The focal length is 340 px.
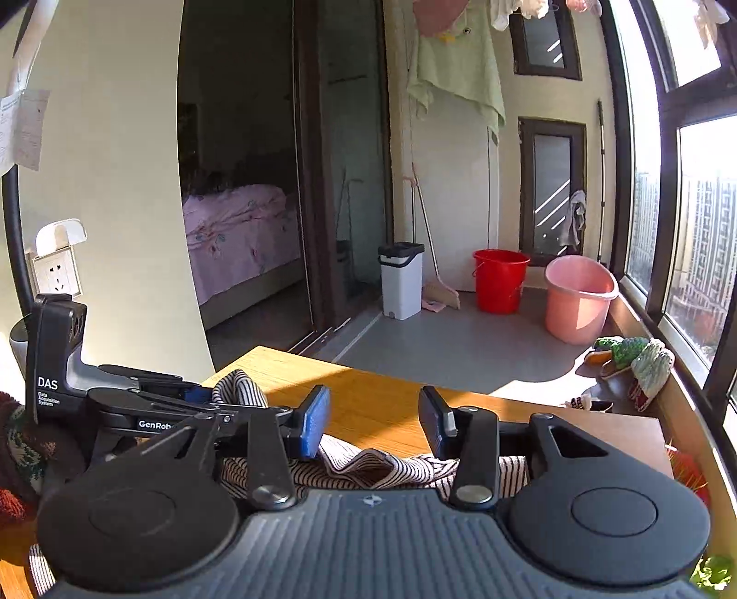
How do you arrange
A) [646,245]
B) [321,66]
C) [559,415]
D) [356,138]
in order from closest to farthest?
[559,415] → [321,66] → [646,245] → [356,138]

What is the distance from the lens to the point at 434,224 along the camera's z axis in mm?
2126

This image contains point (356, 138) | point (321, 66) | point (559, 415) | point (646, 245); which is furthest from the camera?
point (356, 138)

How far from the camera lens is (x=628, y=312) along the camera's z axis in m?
1.373

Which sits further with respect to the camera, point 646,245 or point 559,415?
point 646,245

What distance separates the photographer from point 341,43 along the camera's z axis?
1.586 meters

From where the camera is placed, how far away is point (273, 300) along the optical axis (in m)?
2.170

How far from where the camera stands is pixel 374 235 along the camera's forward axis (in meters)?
2.228

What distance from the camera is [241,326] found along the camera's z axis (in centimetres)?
179.6

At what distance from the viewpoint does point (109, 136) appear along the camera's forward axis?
0.474m

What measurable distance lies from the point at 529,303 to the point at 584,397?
3.591 feet

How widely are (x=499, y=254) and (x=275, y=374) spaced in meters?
1.863

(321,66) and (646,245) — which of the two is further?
(646,245)

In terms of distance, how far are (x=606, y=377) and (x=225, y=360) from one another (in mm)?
1691

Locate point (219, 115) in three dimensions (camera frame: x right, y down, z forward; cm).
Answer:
(-75.8, -96.6, 136.3)

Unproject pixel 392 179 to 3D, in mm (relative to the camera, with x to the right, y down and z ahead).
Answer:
(121, -873, 2132)

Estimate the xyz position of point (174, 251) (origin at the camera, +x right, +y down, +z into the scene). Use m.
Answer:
(-0.475, -0.145, 0.711)

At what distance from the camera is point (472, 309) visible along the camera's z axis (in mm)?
1983

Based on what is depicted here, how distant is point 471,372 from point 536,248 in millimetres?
1126

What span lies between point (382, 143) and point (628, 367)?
1.885 m

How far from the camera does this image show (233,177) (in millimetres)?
1586

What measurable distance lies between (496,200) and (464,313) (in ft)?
2.464

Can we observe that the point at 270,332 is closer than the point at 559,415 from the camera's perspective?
No
